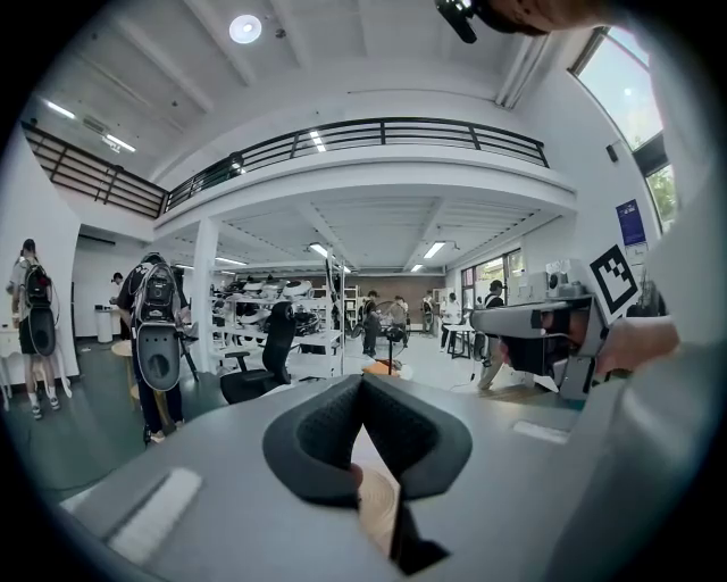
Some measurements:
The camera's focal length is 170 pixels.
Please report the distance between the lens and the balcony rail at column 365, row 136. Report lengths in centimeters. 184.3 centimeters
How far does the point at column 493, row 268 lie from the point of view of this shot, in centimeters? 412.7 centimeters
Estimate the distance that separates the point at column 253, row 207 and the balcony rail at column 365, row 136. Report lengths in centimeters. 175.3 centimeters
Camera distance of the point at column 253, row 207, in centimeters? 192.1 centimeters
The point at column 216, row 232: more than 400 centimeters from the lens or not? no
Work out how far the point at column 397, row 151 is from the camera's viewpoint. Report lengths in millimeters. 1489 millimeters
